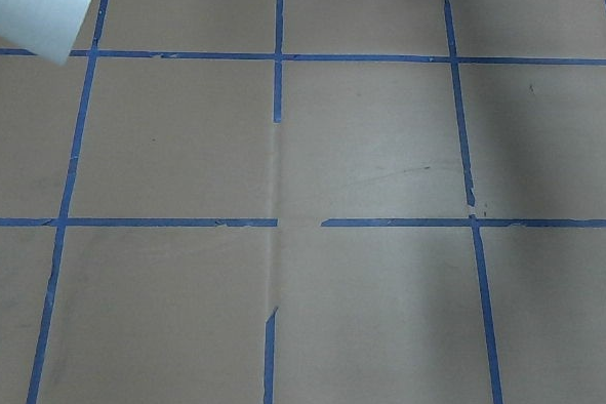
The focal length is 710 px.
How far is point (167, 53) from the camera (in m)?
0.963
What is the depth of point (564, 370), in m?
0.781
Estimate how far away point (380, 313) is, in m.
0.805
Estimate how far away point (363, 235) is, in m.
0.844
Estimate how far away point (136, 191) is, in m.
0.863
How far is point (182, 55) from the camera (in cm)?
96.1
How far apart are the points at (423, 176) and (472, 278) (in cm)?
13.8
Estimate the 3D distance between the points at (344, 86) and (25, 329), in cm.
47.4
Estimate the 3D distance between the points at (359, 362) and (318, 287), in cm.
9.4
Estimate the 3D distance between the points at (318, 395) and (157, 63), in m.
0.470
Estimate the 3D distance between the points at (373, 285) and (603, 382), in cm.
26.8
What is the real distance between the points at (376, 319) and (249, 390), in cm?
15.7
